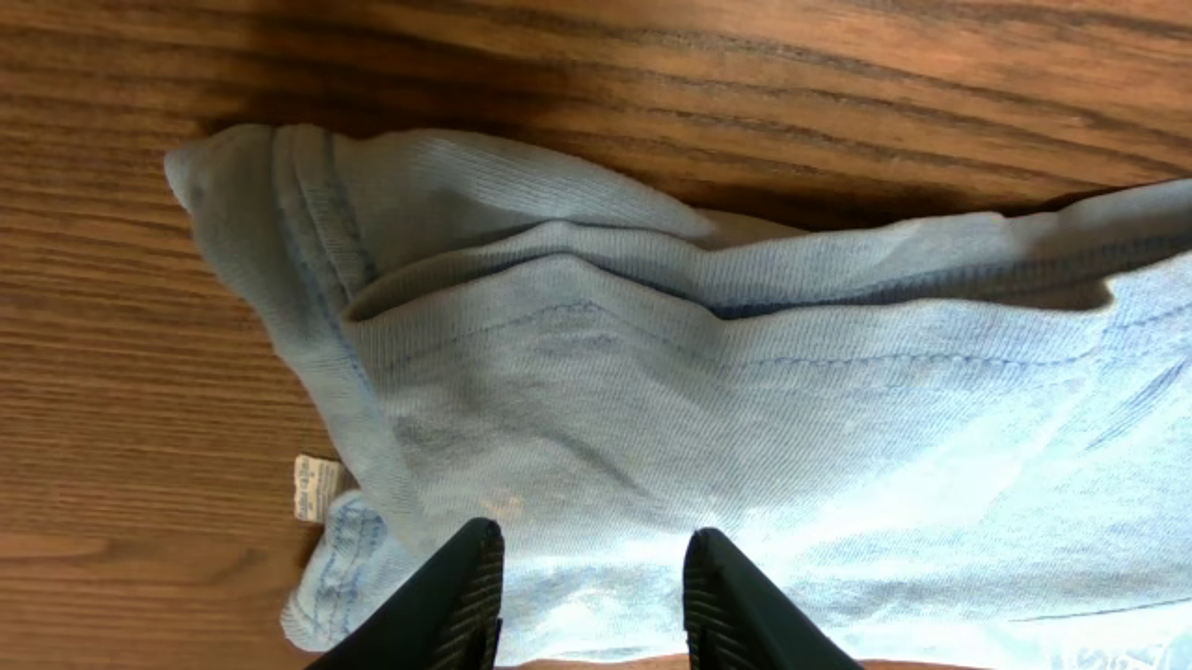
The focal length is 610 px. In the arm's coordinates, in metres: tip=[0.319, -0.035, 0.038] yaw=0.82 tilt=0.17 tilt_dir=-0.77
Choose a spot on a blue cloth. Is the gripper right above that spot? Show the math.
Blue cloth: pixel (615, 369)
Spot straight below the gripper: (594, 400)
Error right in the image ≈ 0.004 m
Error up in the image ≈ 0.008 m
Image right, in the arm's axes = (cos(yaw), sin(yaw)) = (cos(0.82), sin(0.82)) = (0.682, 0.731)
Image up, in the arm's axes = (-sin(yaw), cos(yaw)) = (-0.731, 0.682)
Move = error right * image right + error up * image up = 0.004 * (0.682, 0.731) + 0.008 * (-0.731, 0.682) = (-0.003, 0.008) m
Goal = tip + move = (0.319, -0.035) + (-0.003, 0.008) = (0.316, -0.027) m
Distance to move = sqrt((-0.003)^2 + 0.008^2) = 0.009 m
Lined up (within 0.02 m)? 0.009 < 0.02, so yes
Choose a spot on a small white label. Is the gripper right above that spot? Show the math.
Small white label: pixel (317, 473)
Spot straight below the gripper: (594, 400)
Error right in the image ≈ -0.071 m
Error up in the image ≈ -0.036 m
Image right, in the arm's axes = (cos(yaw), sin(yaw)) = (cos(0.82), sin(0.82)) = (0.682, 0.731)
Image up, in the arm's axes = (-sin(yaw), cos(yaw)) = (-0.731, 0.682)
Move = error right * image right + error up * image up = -0.071 * (0.682, 0.731) + (-0.036) * (-0.731, 0.682) = (-0.022, -0.076) m
Goal = tip + move = (0.319, -0.035) + (-0.022, -0.076) = (0.297, -0.111) m
Distance to move = sqrt((-0.022)^2 + (-0.076)^2) = 0.079 m
Lined up (within 0.02 m)? 0.079 >= 0.02, so no
